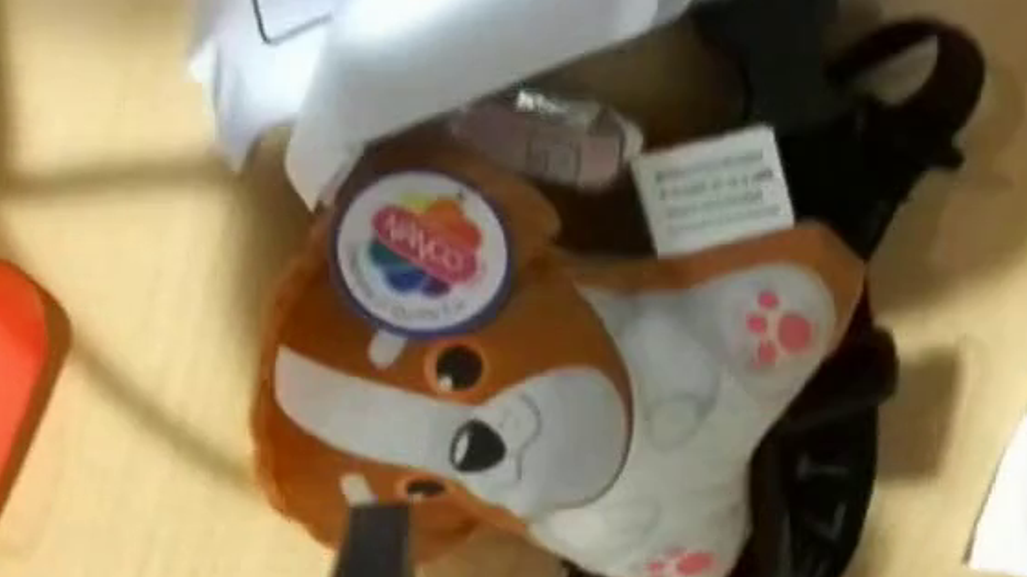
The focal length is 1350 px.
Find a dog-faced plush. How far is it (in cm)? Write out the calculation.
Position in the image: (513, 386)
Endpoints: (269, 314), (767, 429)
Apparent size = sqrt((767 - 269)^2 + (429 - 314)^2) = 511 px
Real size: about 11.4 cm
Depth = focal length * real size / apparent size = 1350 * 11.4 / 511 = 30.1 cm
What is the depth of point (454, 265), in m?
0.275
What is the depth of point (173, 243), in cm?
30.6
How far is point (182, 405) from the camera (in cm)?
32.5
